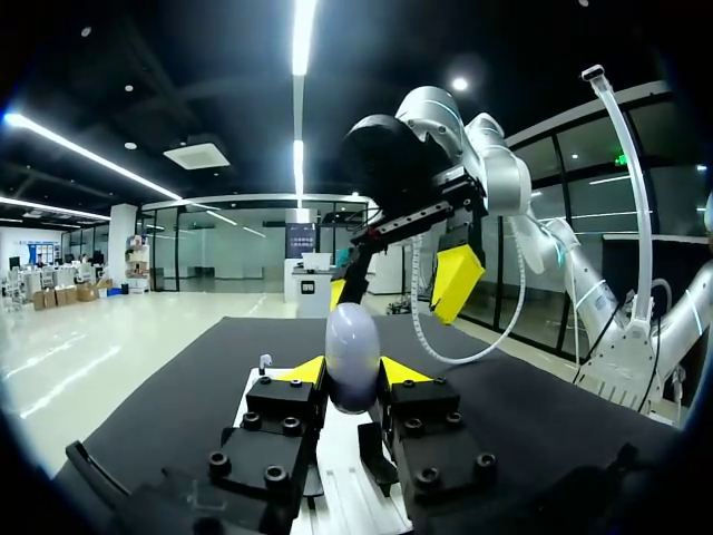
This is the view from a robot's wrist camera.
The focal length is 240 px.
Of the earbud case at (351, 356) and the point at (549, 348), the one sitting further away is the point at (549, 348).
The Euclidean distance from the earbud case at (351, 356) to the point at (549, 348) measures 2562 mm.
The point at (502, 305) has a depth from the camera of 2534 mm.
The depth at the point at (381, 231) is 215 mm.
Measured in 3D, the distance from the point at (502, 305) to the point at (347, 223) is 3282 mm.
